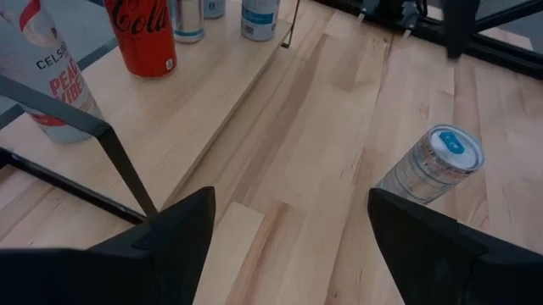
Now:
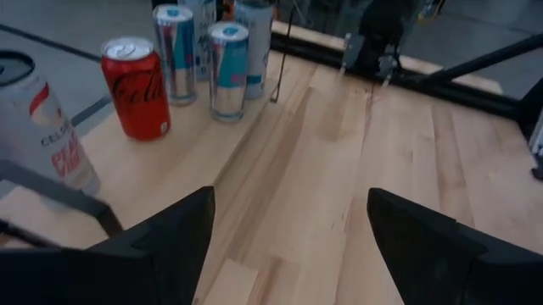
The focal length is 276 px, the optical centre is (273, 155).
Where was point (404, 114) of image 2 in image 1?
[423, 68]
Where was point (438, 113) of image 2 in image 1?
[460, 68]
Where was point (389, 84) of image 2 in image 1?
[411, 34]
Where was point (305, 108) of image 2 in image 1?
[319, 55]
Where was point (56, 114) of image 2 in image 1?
[51, 34]
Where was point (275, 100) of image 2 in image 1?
[287, 45]
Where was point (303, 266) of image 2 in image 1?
[309, 212]
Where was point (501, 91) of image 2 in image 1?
[531, 47]
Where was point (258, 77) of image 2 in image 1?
[269, 15]
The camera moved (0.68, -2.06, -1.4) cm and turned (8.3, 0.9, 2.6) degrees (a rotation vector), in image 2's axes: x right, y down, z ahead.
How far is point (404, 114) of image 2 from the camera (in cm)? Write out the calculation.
In image 1: (423, 68)
Lens distortion: small
With the camera's turn undone = (423, 68) rotated by (-8.3, -0.9, -2.6) degrees = (409, 105)
Disparity in y = 105 - 114 = -9 px, too small to triangulate
Depth ≈ 59.1 cm
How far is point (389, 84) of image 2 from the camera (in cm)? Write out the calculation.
In image 1: (411, 34)
Lens distortion: small
With the camera's turn undone = (411, 34) rotated by (-8.3, -0.9, -2.6) degrees = (394, 74)
Disparity in y = 74 - 84 = -10 px
Pixels from centre = 74 - 155 = -81 px
Depth = (focal length × move down - pixels from centre × move ahead) / disparity = (276 × (-2.06) - (-81) × (-1.4)) / (-10) = (-568.56 - 113.4) / (-10) = -681.96 / (-10) = 68.2 cm
